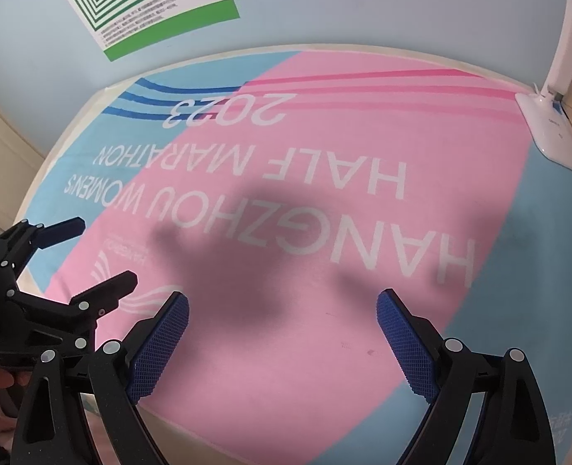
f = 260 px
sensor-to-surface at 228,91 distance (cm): 36.3
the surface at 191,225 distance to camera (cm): 26.6
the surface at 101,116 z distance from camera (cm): 48.4
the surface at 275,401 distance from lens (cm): 17.6
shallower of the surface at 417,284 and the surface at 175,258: surface at 417,284
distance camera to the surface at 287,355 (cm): 19.1
